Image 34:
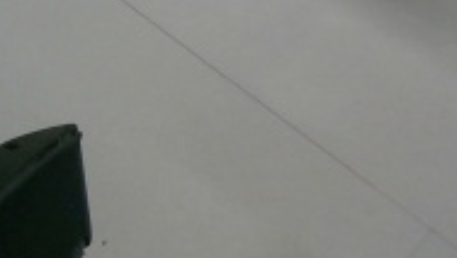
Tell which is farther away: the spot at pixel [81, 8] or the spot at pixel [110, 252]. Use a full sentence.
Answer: Depth comparison of the spot at pixel [81, 8] and the spot at pixel [110, 252]: the farther is the spot at pixel [81, 8].
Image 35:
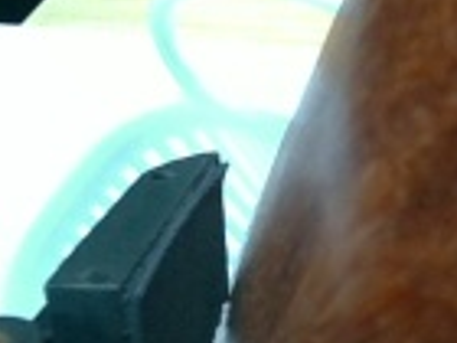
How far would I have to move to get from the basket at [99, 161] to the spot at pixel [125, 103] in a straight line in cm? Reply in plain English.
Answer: Straight-line distance, the basket at [99, 161] to the spot at pixel [125, 103]: 18.3 centimetres.
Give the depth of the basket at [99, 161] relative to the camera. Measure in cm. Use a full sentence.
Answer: From the viewpoint of this photo, the basket at [99, 161] is 21.6 centimetres away.
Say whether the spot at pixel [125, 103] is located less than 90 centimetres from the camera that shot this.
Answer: Yes.
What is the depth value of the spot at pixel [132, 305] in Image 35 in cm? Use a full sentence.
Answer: The camera is separated from the spot at pixel [132, 305] in Image 35 by 7.3 centimetres.
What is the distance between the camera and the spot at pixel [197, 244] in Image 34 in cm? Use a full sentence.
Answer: The spot at pixel [197, 244] in Image 34 has a depth from the camera of 20.1 centimetres.
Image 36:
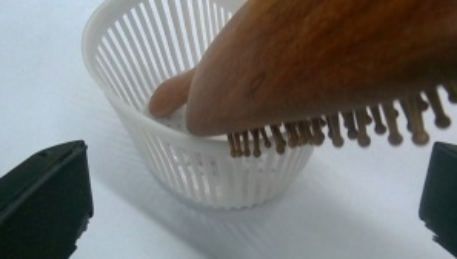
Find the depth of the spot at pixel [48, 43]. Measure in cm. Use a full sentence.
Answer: The spot at pixel [48, 43] appears at a camera distance of 31.6 centimetres.
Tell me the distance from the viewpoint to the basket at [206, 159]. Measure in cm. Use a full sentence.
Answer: In camera coordinates, the basket at [206, 159] has a depth of 15.1 centimetres.
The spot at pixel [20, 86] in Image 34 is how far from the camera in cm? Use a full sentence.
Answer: The picture puts the spot at pixel [20, 86] in Image 34 at a depth of 25.6 centimetres.
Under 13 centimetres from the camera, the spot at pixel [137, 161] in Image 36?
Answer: No.
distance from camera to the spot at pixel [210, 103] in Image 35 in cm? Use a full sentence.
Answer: The distance from the camera to the spot at pixel [210, 103] in Image 35 is 19.9 centimetres.
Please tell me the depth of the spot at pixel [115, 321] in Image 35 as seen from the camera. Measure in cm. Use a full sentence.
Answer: Relative to the camera, the spot at pixel [115, 321] in Image 35 sits at a depth of 7.4 centimetres.
